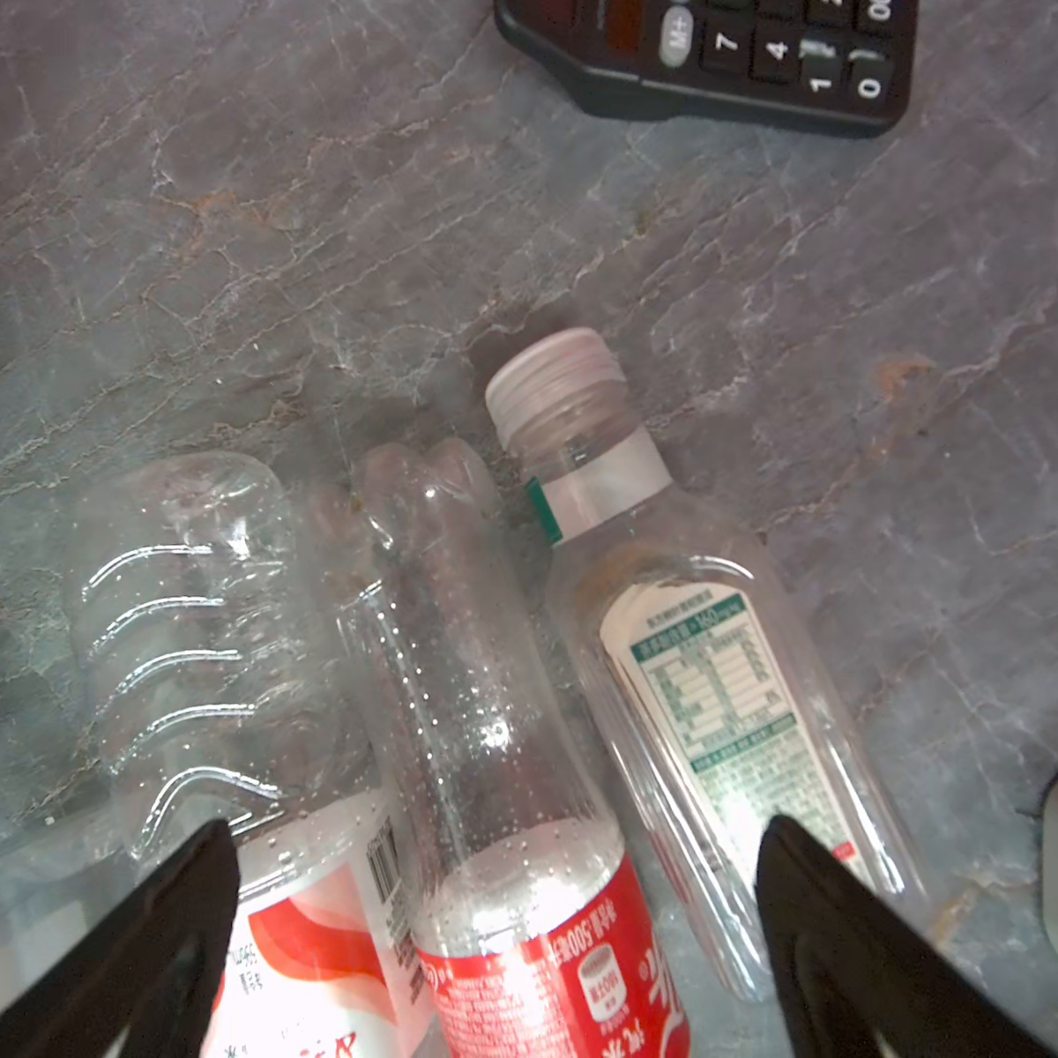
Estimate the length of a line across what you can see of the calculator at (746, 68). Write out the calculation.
Physical size ~ 12.3 cm
Opposite edges: (547, 68), (911, 68)
Size in pixels = 911 - 547 = 364 px
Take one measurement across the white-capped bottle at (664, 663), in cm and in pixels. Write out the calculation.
Physical size ~ 5.5 cm
Opposite edges: (588, 701), (789, 604)
Size in pixels = sqrt((789 - 588)**2 + (701 - 604)**2) = 223 px
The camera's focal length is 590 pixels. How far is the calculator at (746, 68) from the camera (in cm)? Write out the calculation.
Depth = focal length * physical size / size in pixels = 590 * 12.3 / 364 = 19.9 cm
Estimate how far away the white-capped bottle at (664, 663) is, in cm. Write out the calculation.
Depth = focal length * physical size / size in pixels = 590 * 5.5 / 223 = 14.6 cm
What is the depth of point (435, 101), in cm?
22.6
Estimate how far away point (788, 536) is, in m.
0.201
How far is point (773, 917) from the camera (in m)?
0.088
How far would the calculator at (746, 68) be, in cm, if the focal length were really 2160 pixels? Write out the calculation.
Depth = focal length * physical size / size in pixels = 2160 * 12.3 / 364 = 73.0 cm
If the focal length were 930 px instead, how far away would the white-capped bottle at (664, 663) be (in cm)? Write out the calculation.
Depth = focal length * physical size / size in pixels = 930 * 5.5 / 223 = 22.9 cm
